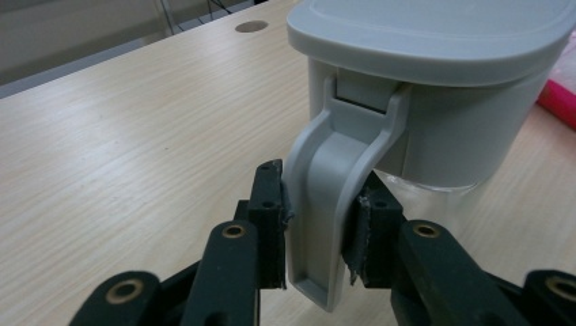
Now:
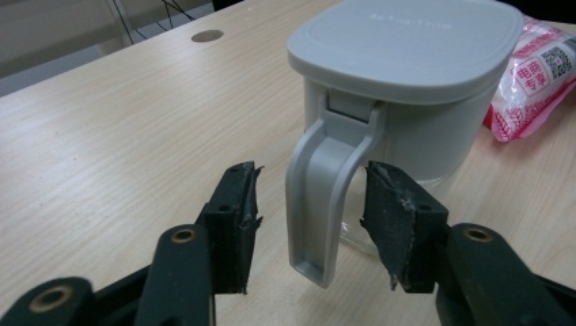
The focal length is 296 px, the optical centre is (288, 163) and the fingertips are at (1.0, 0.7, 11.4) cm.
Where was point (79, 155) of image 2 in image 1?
[121, 138]
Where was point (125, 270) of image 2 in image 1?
[161, 262]
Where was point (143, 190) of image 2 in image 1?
[182, 178]
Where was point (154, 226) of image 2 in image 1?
[192, 216]
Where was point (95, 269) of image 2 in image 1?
[131, 257]
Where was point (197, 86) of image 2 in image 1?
[240, 75]
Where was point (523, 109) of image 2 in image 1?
out of view
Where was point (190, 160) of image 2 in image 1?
[232, 150]
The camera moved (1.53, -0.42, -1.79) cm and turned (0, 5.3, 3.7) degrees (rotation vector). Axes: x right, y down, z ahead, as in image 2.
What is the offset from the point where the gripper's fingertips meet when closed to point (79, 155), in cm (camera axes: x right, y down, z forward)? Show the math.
In image 1: (121, 138)
Lens distortion: small
With the camera's turn undone = (121, 138) rotated by (0, -5.3, -3.7) degrees = (81, 149)
Disparity in y = 149 - 155 = -6 px, too small to triangulate
Depth: about 25.4 cm
Right of the camera: about -18.1 cm
Down from the camera: about -0.7 cm
Offset = (right, down, depth) - fingertips = (-18.1, -0.7, 25.4) - (1.0, 0.7, 11.4) = (-19.1, -1.4, 14.0) cm
Is that point where the fingertips would close? no
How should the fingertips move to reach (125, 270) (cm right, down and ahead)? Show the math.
In image 1: (161, 262)
Lens distortion: small
With the camera's turn undone = (161, 262) rotated by (0, -5.3, -3.7) degrees = (134, 276)
Disparity in x = 134 - 125 = 9 px, too small to triangulate
Depth: about 17.2 cm
Right of the camera: about -9.6 cm
Down from the camera: about 6.3 cm
Offset = (right, down, depth) - fingertips = (-9.6, 6.3, 17.2) - (1.0, 0.7, 11.4) = (-10.6, 5.6, 5.8) cm
Is that point where the fingertips would close? no
